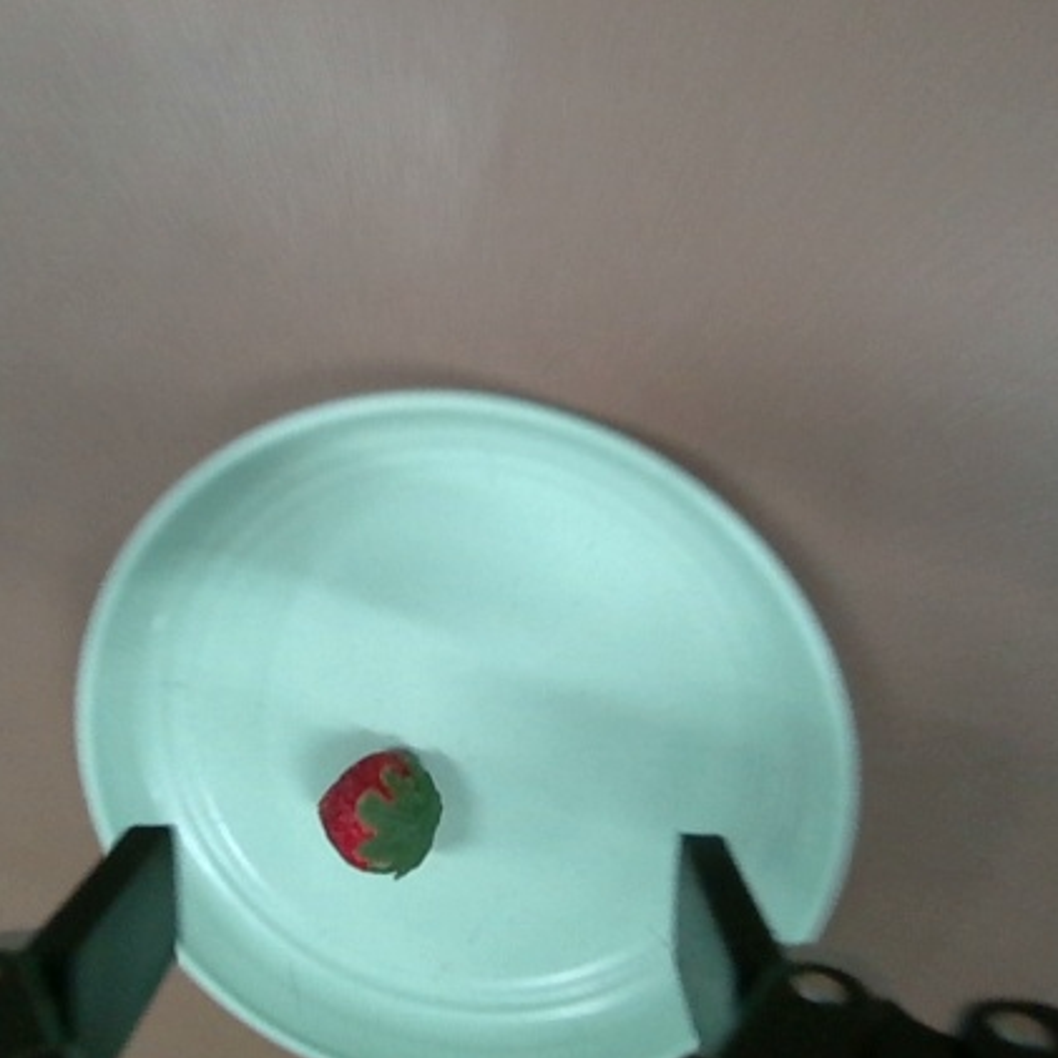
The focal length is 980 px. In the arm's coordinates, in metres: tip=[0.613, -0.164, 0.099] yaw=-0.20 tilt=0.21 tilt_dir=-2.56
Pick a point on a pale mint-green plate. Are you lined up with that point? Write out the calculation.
Pale mint-green plate: at (471, 581)
Spot straight below the gripper: (504, 678)
Gap right in the picture: about -0.009 m
Gap up in the picture: about 0.027 m
Picture right, in the arm's axes = (cos(yaw), sin(yaw)) = (cos(-0.20), sin(-0.20)) = (0.980, -0.199)
Picture up, in the arm's axes = (-sin(yaw), cos(yaw)) = (0.199, 0.980)
Move = gap right * picture right + gap up * picture up = -0.009 * (0.980, -0.199) + 0.027 * (0.199, 0.980) = (-0.003, 0.028) m
New position = tip + move = (0.613, -0.164) + (-0.003, 0.028) = (0.610, -0.136) m
Length of the move = sqrt((-0.003)^2 + 0.028^2) = 0.028 m
Lined up (within 0.02 m)? 0.028 >= 0.02, so no
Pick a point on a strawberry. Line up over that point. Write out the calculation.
Strawberry: at (383, 807)
Spot straight below the gripper: (504, 678)
Gap right in the picture: about -0.028 m
Gap up in the picture: about -0.026 m
Picture right, in the arm's axes = (cos(yaw), sin(yaw)) = (cos(-0.20), sin(-0.20)) = (0.980, -0.199)
Picture up, in the arm's axes = (-sin(yaw), cos(yaw)) = (0.199, 0.980)
Move = gap right * picture right + gap up * picture up = -0.028 * (0.980, -0.199) + (-0.026) * (0.199, 0.980) = (-0.033, -0.020) m
New position = tip + move = (0.613, -0.164) + (-0.033, -0.020) = (0.580, -0.184) m
Length of the move = sqrt((-0.033)^2 + (-0.020)^2) = 0.039 m
Lined up before moving (within 0.02 m)? 0.039 >= 0.02, so no
